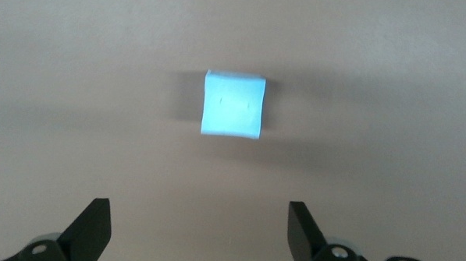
How far is the light blue block in front of your fingers, counting only the gripper's forward direction?

5.8 inches

what's the in-plane offset to the light blue block from the tool tip's line

Right: 1.0 inches and up: 1.9 inches

